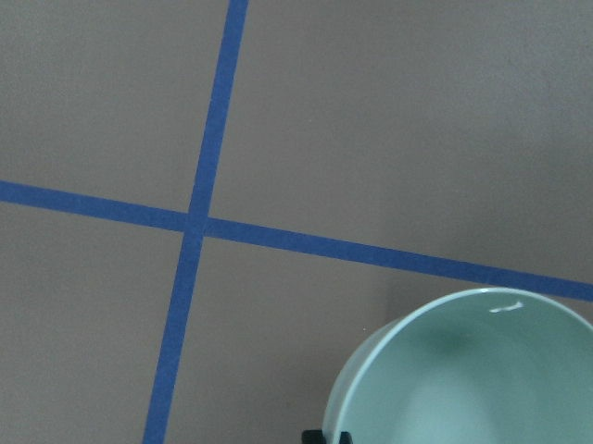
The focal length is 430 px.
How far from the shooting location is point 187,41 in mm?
229

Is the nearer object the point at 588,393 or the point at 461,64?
the point at 588,393

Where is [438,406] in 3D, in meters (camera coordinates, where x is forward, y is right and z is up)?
(0.211, 0.070, -0.090)

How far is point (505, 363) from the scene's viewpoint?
20.5 centimetres

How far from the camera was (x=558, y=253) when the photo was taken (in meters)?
0.244

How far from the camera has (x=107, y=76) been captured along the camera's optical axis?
0.730 ft

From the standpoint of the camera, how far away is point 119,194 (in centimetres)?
21.8

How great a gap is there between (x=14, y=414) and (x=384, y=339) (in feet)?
0.583

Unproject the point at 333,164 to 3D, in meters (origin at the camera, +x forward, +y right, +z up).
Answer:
(0.232, 0.020, 0.032)

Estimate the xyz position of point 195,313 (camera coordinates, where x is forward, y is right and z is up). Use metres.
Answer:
(0.217, -0.051, -0.045)

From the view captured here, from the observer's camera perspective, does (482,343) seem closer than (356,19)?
Yes

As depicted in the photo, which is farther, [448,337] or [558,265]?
[558,265]

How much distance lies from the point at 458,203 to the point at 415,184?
2.6cm

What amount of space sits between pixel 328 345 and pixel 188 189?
4.28 inches

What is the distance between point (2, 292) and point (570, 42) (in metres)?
0.342

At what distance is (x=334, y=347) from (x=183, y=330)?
0.254 ft

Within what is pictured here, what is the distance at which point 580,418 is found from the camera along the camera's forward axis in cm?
18.8

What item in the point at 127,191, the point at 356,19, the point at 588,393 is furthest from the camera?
the point at 356,19

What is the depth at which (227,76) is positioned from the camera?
9.06 inches

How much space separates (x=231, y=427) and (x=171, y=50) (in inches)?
7.76

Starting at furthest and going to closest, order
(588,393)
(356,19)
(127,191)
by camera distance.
(356,19)
(127,191)
(588,393)

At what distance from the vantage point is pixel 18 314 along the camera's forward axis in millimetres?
207

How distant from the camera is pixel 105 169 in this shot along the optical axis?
0.218 m
